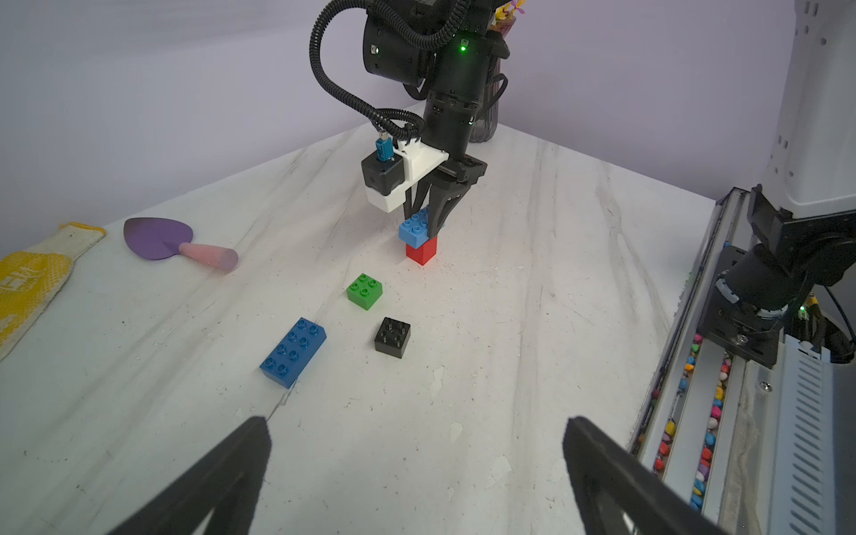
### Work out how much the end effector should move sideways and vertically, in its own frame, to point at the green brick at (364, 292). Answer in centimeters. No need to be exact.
left 7 centimeters and down 11 centimeters

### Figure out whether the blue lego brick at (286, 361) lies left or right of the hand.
left

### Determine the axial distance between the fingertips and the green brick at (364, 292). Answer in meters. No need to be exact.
about 0.26 meters

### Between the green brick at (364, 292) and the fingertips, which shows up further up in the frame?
the green brick at (364, 292)

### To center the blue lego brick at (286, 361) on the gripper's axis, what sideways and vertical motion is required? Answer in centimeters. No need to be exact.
left 14 centimeters and down 14 centimeters

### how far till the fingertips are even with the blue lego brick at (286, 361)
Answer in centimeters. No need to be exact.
about 17 centimeters

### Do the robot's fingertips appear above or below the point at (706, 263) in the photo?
below

